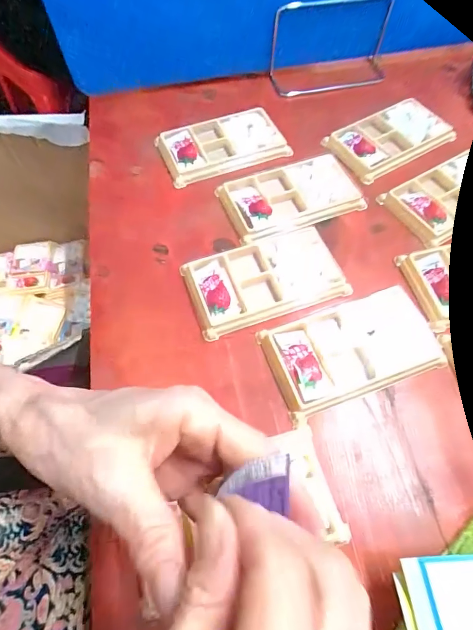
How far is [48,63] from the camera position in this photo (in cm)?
91.6

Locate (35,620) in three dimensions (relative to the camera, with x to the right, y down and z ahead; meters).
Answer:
(-0.124, 0.188, 0.225)

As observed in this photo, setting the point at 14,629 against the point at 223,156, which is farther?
the point at 223,156

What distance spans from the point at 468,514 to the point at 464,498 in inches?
0.40

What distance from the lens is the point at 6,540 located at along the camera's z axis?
0.735 feet

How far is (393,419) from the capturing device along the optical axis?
28.3 centimetres

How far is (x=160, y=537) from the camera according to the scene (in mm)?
129

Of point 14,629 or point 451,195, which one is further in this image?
point 451,195

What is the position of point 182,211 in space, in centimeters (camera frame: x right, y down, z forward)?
(-5.6, -10.8, 37.9)

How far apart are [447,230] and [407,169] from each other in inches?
3.82

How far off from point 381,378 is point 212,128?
1.112 ft

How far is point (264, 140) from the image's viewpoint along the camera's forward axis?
0.412 m

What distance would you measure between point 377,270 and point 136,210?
249 mm

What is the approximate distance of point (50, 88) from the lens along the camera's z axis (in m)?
0.980

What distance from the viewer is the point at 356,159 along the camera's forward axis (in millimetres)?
399

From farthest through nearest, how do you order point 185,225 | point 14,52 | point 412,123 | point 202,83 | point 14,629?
point 14,52, point 202,83, point 412,123, point 185,225, point 14,629

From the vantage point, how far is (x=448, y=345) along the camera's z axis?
30.8 cm

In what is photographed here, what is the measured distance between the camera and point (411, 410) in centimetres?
28.6

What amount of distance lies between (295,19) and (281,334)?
1.352ft

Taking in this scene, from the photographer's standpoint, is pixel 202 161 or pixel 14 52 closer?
pixel 202 161

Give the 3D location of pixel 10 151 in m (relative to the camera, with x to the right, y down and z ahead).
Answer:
(-0.357, -0.259, 0.577)

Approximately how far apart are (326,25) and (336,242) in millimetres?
326

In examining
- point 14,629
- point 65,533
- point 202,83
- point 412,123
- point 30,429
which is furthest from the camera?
point 202,83
